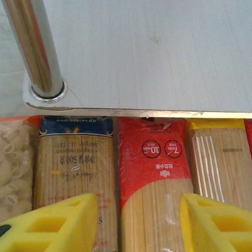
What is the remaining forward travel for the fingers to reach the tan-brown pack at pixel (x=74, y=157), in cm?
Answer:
About 10.0 centimetres
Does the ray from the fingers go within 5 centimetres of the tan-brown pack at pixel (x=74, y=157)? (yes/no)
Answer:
No
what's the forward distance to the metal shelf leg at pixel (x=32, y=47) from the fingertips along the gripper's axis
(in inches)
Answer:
About 2.9 inches
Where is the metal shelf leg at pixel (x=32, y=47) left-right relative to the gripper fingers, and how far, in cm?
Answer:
Left by 6.8 centimetres
